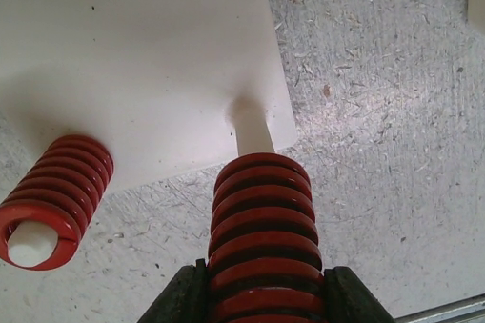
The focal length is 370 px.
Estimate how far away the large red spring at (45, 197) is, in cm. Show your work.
Actual size ≈ 2.9 cm
Opposite edges: (24, 178), (85, 231)
Size in pixels = sqrt((85 - 24)^2 + (231 - 178)^2) = 81 px
Distance = focal length * actual size / size in pixels = 370 * 2.9 / 81 = 13.2 cm
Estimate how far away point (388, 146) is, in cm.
20.2
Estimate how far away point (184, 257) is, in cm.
22.4
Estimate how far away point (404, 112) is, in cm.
19.3
